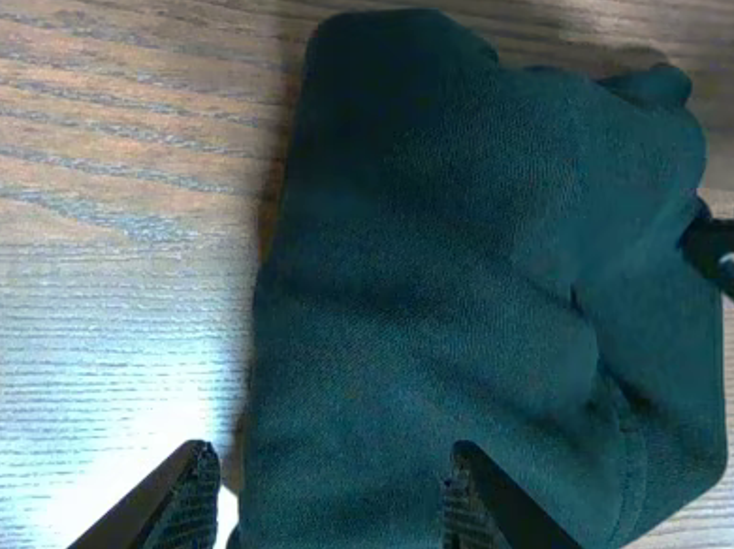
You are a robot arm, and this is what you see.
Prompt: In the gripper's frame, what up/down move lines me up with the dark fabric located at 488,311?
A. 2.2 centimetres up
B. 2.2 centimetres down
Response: B

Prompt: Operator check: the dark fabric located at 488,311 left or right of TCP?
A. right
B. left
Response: A

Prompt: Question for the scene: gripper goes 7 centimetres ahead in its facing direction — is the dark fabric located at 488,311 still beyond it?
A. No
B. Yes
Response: B

